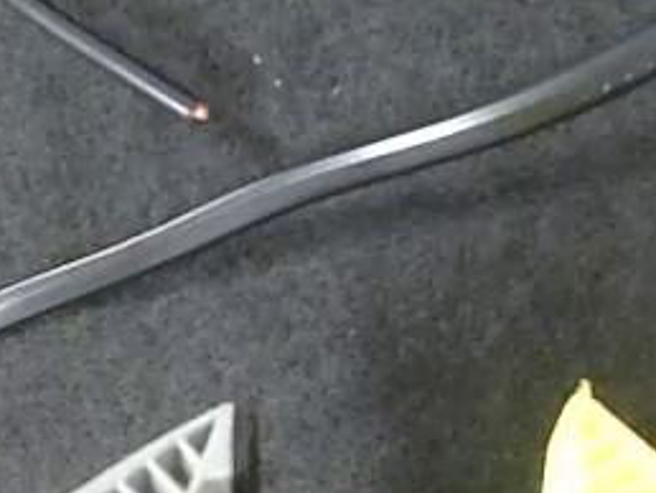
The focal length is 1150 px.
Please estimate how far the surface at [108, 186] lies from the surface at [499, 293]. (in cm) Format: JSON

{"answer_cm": 5.3}

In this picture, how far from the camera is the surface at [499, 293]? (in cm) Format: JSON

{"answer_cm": 13.4}

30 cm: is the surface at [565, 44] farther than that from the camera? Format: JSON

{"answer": false}

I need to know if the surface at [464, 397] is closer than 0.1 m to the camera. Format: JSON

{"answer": false}

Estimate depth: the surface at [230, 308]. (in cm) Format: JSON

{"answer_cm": 14.5}

